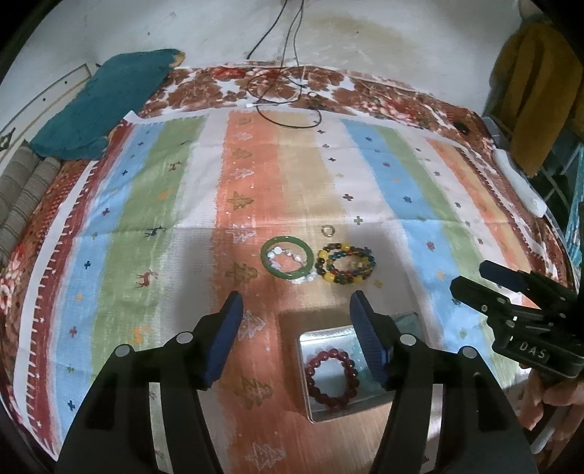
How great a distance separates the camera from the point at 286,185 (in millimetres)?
395

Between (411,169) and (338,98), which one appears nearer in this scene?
(411,169)

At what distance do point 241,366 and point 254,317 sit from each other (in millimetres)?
63

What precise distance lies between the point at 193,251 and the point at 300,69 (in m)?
0.827

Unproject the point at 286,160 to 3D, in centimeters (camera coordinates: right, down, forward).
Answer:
(-1.9, -16.2, 43.6)

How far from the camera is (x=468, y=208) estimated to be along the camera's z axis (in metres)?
0.469

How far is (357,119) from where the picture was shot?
61.8 centimetres

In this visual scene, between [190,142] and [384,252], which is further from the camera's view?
[190,142]

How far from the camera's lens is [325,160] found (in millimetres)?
455

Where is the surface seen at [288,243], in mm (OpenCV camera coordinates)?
(-11, 4, 328)

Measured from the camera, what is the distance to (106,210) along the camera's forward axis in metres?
0.307

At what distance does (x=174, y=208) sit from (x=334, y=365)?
0.335 meters

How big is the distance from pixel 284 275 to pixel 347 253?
104mm

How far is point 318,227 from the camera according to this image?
35.2 centimetres

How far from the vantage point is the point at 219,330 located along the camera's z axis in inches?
3.29

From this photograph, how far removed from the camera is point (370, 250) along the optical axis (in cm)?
34.2

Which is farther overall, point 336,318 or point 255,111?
point 255,111

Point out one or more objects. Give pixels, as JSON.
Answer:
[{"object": "teal pillow", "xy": [110, 106]}, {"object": "dark red bead bracelet", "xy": [332, 377]}, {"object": "metal tin", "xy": [305, 346]}, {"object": "small ring", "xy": [327, 230]}, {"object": "yellow garment", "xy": [537, 88]}, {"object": "small pearly bracelet", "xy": [288, 255]}]
